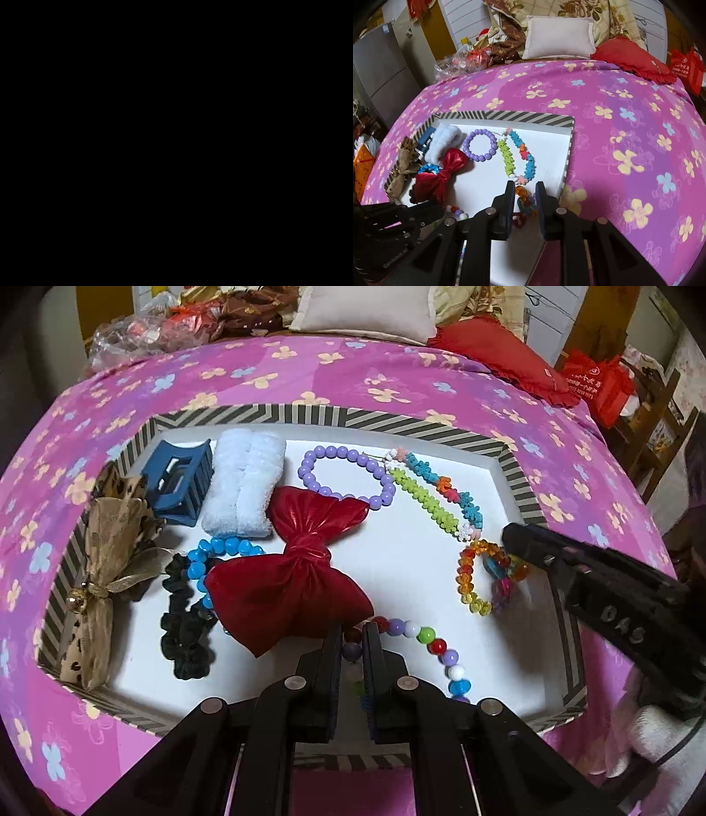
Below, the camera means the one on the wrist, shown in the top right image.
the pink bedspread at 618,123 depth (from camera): 0.19 metres
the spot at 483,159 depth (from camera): 0.19 metres
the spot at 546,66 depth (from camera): 0.39 metres
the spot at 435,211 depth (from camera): 0.13 metres
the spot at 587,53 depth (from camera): 0.49 metres
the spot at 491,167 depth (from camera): 0.19 metres
